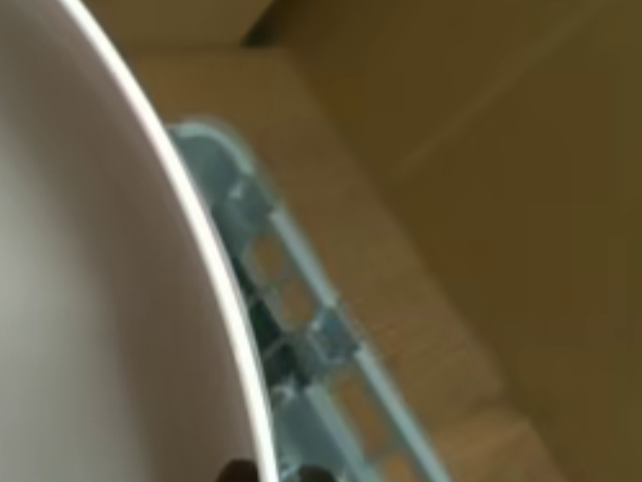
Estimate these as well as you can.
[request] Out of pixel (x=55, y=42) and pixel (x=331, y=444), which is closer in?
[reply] Pixel (x=55, y=42) is nearer.
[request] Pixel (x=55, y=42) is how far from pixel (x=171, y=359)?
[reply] Best guess: 4.5 cm.
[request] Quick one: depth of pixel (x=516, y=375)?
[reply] Approximately 67.7 cm.
